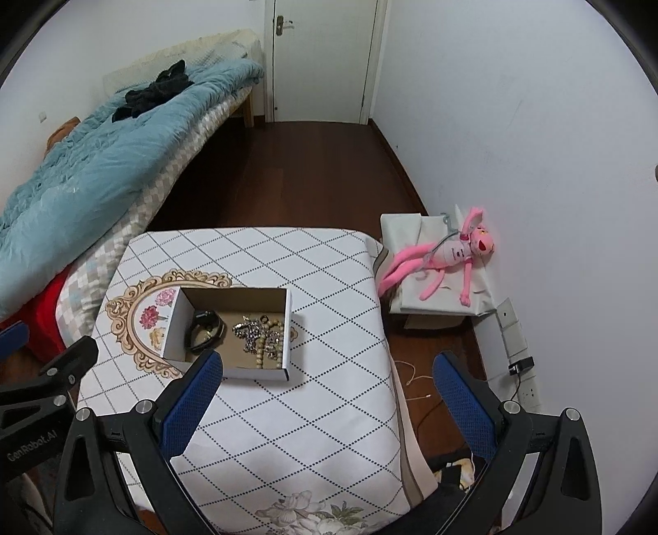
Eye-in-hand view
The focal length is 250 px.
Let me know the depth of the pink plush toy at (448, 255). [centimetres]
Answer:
78.5 centimetres
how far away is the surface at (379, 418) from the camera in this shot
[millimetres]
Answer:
327 millimetres
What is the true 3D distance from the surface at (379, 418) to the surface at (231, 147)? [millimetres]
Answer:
1956 millimetres
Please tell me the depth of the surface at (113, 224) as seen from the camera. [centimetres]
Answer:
48.5 centimetres
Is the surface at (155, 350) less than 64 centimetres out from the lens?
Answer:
yep
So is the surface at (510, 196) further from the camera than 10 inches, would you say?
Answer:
yep
